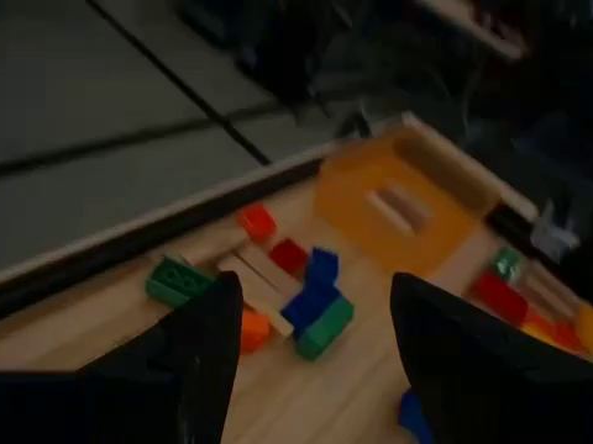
How big is the depth gap between pixel x=353, y=47 and pixel x=235, y=111, in metres? About 1.19 meters
Measure the straight-line distance from pixel x=297, y=401 to the far-middle group near x=308, y=308. In metres, please. About 0.08 meters
What is the distance between pixel x=11, y=311 and pixel x=235, y=111, measured point to point, in metres? About 2.05 meters
Distance of pixel x=353, y=47 relative to pixel x=381, y=119, in metres? About 0.98 meters
